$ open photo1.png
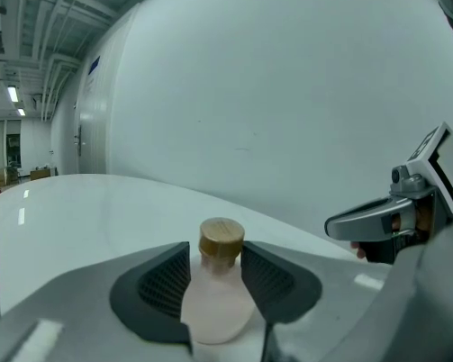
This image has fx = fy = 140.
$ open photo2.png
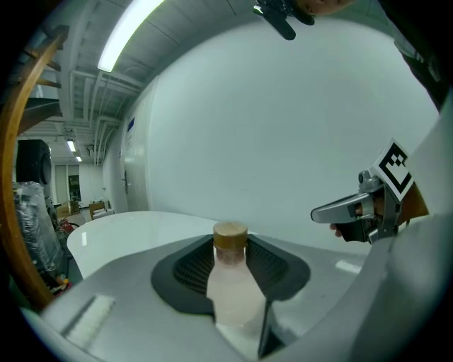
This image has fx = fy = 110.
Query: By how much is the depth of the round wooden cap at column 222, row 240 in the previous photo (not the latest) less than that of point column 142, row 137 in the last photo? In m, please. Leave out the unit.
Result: 0.725
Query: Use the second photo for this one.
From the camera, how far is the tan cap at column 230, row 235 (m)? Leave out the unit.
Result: 0.082
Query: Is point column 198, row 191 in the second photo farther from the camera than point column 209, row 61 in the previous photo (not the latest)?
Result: yes
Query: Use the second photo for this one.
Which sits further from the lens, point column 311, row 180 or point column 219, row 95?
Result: point column 219, row 95
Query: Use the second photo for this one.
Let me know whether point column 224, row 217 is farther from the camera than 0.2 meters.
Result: yes
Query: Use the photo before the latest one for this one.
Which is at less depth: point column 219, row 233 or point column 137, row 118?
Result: point column 219, row 233
